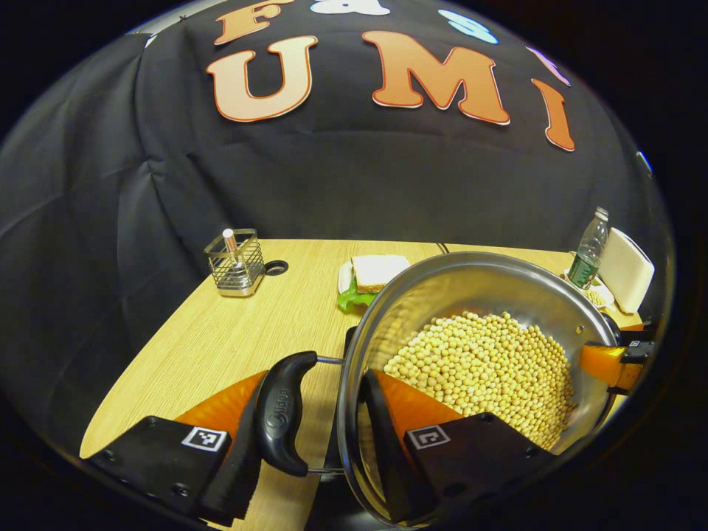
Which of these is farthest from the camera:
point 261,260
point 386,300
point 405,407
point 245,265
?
point 261,260

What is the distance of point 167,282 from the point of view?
0.581 m

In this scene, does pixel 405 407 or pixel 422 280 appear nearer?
pixel 405 407

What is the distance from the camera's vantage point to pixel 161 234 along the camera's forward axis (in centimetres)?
54.2

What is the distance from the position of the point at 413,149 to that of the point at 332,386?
53.6 cm

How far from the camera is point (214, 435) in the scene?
0.053 meters

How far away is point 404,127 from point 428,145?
72mm

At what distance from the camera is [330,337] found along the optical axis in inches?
12.59

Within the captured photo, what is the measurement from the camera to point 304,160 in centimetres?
51.6

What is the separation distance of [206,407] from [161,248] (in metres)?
0.705

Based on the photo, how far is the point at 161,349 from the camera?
25.5 cm

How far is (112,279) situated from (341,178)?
0.681 metres

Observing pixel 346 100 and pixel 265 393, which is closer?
pixel 265 393

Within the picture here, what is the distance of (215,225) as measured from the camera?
2.097 ft

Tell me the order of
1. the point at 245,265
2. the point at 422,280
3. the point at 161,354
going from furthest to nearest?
the point at 245,265 > the point at 161,354 > the point at 422,280

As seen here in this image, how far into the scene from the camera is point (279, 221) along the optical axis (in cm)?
62.5

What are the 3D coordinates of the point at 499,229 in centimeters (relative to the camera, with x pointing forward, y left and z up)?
(56.1, -40.1, 10.9)

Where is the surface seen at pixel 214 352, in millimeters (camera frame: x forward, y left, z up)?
(270, 185, -138)

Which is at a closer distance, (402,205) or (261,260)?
(261,260)

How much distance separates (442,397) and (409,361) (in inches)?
1.85

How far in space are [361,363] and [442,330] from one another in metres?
0.116

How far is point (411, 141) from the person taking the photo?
18.48 inches

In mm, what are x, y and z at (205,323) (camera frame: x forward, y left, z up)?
(321, 232, -106)
